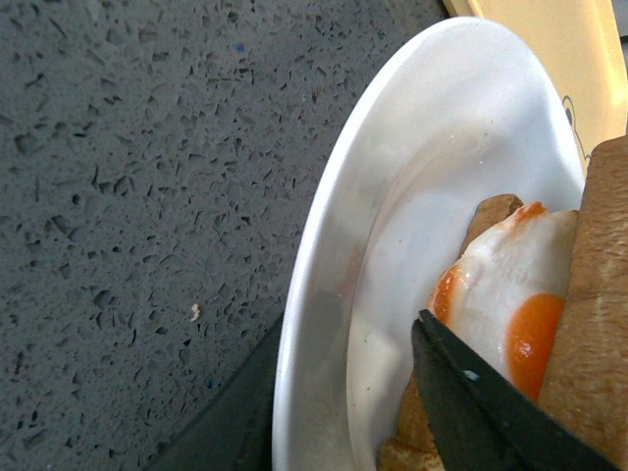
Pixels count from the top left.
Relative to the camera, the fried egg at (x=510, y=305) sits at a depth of 12 cm.
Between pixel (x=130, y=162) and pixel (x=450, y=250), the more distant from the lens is pixel (x=450, y=250).
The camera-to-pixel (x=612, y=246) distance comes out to 11 cm.
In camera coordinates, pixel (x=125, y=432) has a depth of 8 cm.
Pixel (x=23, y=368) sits 7 cm from the camera.
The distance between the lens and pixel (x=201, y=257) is 9 cm.
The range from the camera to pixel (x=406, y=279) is 13 cm.
